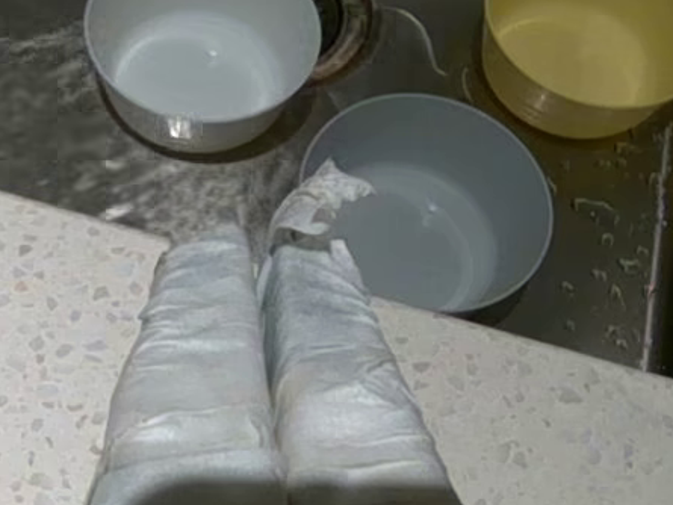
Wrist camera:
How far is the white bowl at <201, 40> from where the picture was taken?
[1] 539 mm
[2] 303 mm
[1]
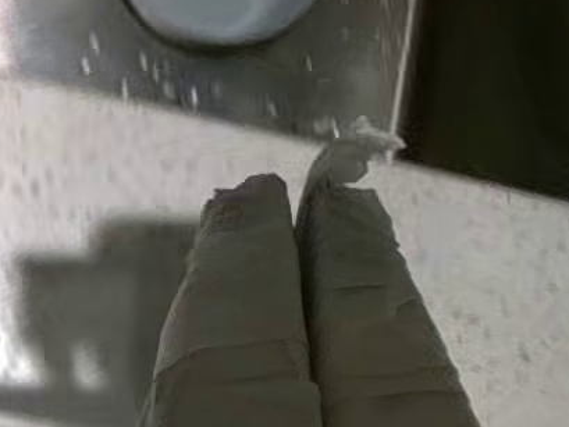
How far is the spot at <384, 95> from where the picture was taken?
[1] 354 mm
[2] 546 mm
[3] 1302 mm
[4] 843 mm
[2]
